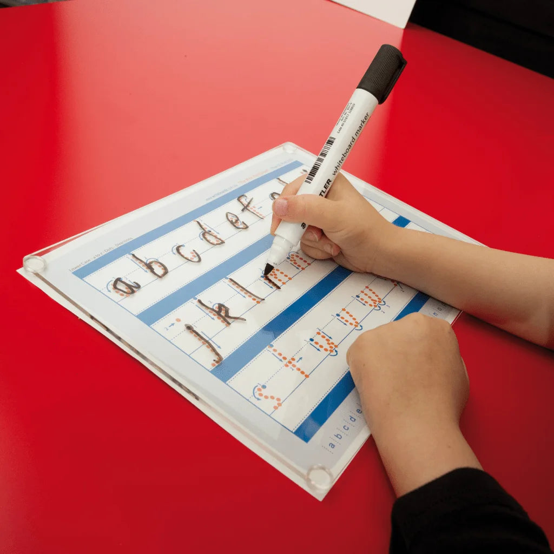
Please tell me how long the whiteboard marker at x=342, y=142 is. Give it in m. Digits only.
0.140
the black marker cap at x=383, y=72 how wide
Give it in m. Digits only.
0.017
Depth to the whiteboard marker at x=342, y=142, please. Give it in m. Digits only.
0.409
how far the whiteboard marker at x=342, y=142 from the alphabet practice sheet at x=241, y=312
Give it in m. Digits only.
0.110
